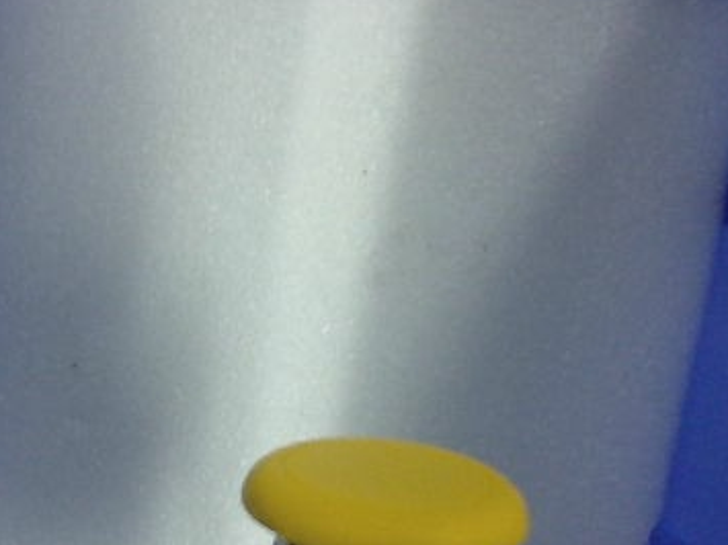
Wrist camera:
<question>Tell me the distance from the viewpoint to the white foam at 249,152.
Options: 1.0 inches | 8.2 inches | 2.0 inches | 4.0 inches</question>
<answer>8.2 inches</answer>
<question>distance camera the yellow button at 384,507
Options: 1.4 inches | 2.7 inches | 5.2 inches | 0.7 inches</question>
<answer>5.2 inches</answer>
<question>Please tell me the depth of the point at 642,486 as seen from the camera.
Options: 9.0 inches | 3.5 inches | 5.6 inches</question>
<answer>9.0 inches</answer>
<question>i need the depth for the point at 427,304
Options: 17.0 inches | 8.6 inches | 4.4 inches</question>
<answer>8.6 inches</answer>
<question>Next: the point at 119,476 or the point at 304,488, which is closer to the camera?
Options: the point at 119,476 | the point at 304,488</question>
<answer>the point at 304,488</answer>
<question>how far between the white foam at 249,152 and the yellow button at 384,507
Options: 4.0 inches | 2.1 inches | 7.5 inches</question>
<answer>4.0 inches</answer>
